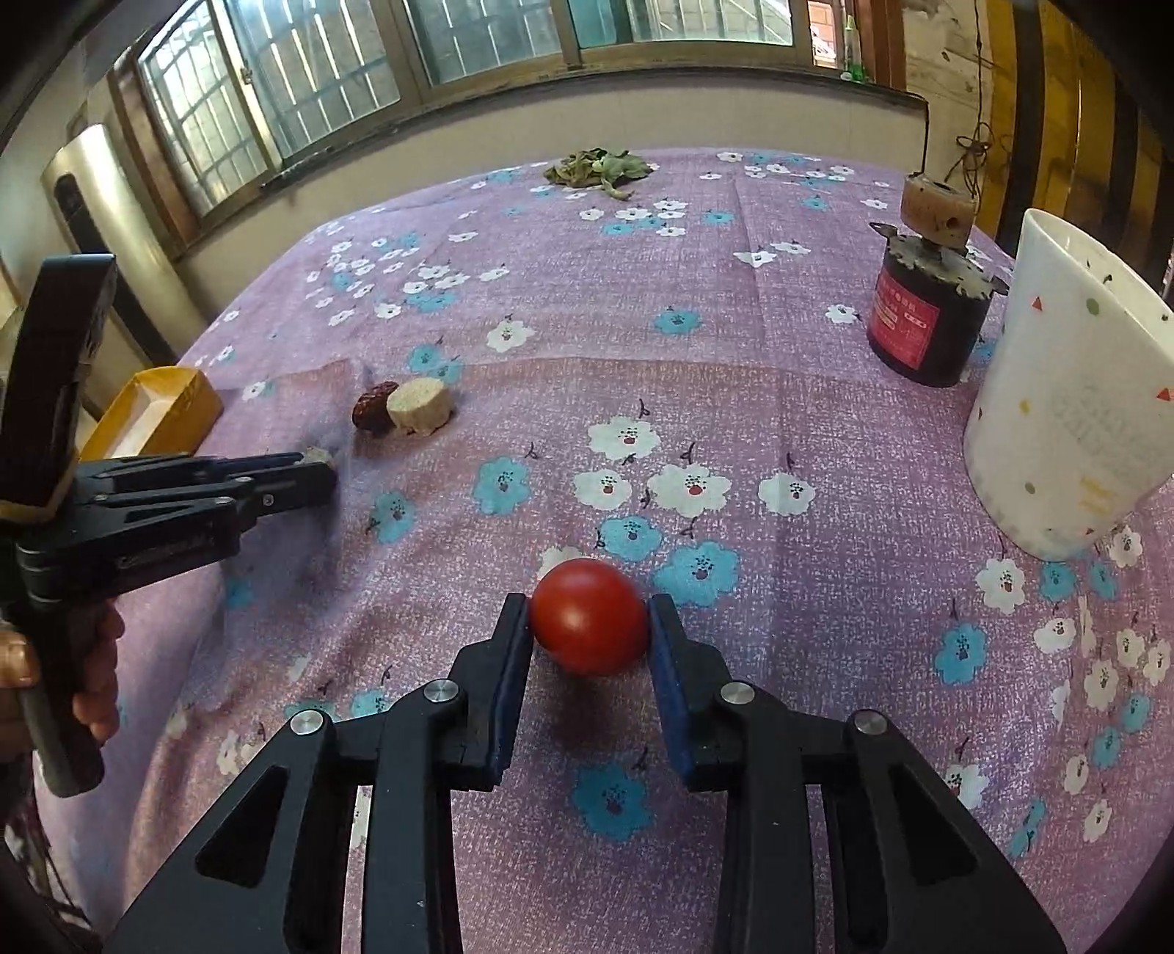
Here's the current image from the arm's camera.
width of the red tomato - 3.2 centimeters.
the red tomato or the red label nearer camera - The red tomato.
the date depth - 18.9 centimeters.
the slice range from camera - 18.0 centimeters.
